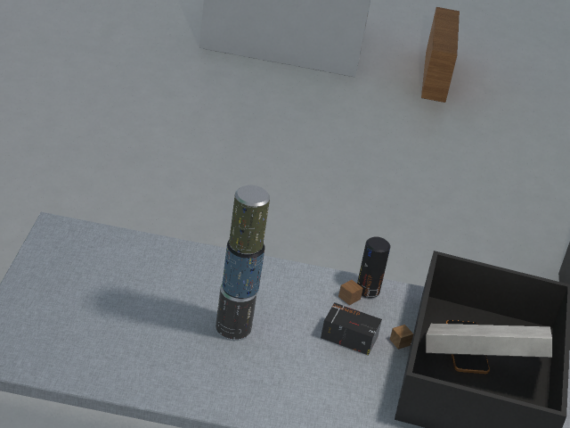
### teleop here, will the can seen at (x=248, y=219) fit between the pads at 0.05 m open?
no

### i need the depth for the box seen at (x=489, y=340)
2.20 m

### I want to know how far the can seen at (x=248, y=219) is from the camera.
2.11 m

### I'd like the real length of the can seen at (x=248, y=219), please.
0.13 m

